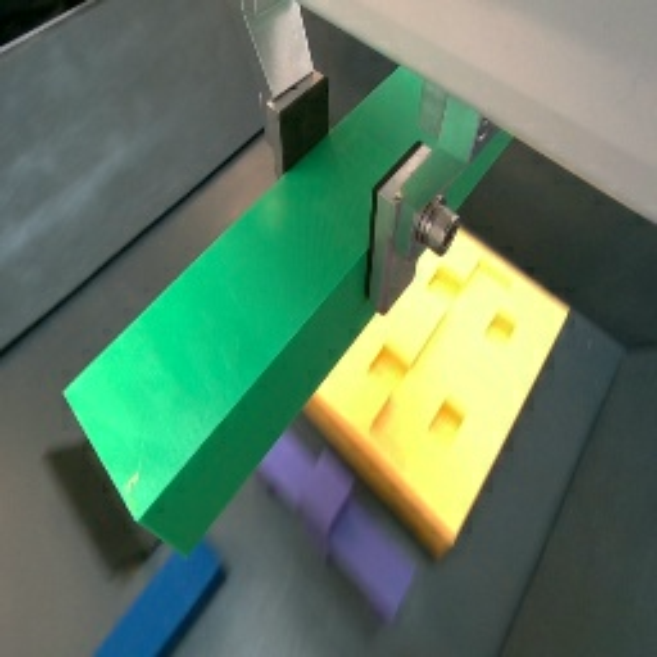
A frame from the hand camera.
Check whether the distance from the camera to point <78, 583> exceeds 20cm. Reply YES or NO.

YES.

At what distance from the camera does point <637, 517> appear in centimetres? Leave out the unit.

33.4

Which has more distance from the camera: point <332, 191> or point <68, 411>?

point <68, 411>

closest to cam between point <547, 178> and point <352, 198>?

point <352, 198>

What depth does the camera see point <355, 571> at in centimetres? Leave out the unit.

30.5

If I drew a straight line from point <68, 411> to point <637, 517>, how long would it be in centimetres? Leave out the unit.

55.5

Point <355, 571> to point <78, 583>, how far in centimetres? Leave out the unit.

25.9

